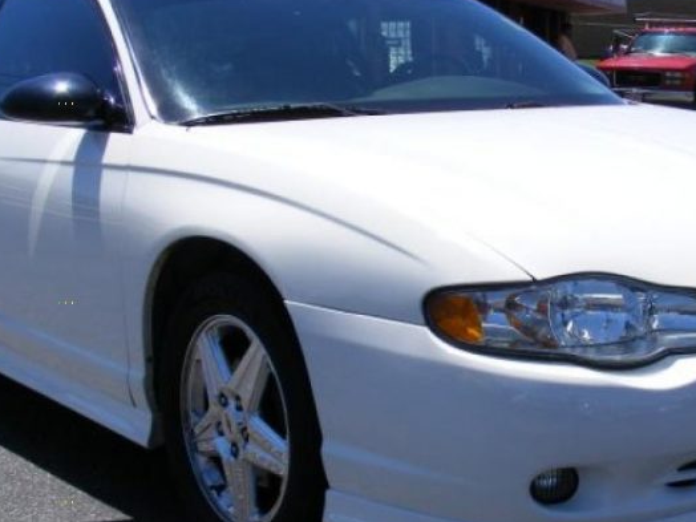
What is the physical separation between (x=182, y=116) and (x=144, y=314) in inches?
22.2

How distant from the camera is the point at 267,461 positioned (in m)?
3.36

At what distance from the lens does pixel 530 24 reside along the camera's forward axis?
2802 centimetres

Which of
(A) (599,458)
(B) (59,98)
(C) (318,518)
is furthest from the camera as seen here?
(B) (59,98)

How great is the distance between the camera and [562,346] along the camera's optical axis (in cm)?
281

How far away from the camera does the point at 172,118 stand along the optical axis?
12.5ft

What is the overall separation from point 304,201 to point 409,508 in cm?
76

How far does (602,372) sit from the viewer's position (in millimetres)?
2784

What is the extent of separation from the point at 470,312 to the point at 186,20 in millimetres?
1733

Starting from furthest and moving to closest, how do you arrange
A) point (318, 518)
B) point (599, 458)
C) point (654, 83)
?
point (654, 83) > point (318, 518) > point (599, 458)

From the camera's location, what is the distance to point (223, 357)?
3.53 meters

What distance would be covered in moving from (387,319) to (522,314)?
0.99ft

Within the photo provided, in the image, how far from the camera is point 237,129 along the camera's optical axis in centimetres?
364

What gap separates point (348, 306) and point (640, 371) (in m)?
0.66

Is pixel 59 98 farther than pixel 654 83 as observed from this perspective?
No

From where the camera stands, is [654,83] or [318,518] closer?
[318,518]

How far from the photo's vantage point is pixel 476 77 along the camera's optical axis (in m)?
4.42

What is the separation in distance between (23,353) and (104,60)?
3.30 ft

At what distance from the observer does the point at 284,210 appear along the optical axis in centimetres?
324

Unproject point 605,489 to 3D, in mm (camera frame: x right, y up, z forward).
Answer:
(543, -483, 2828)

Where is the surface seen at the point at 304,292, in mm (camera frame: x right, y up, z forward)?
(-98, -74, 3127)

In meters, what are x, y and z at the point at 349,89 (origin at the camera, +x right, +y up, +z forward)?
(0.01, 0.51, 4.08)

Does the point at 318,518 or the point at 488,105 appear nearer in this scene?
the point at 318,518
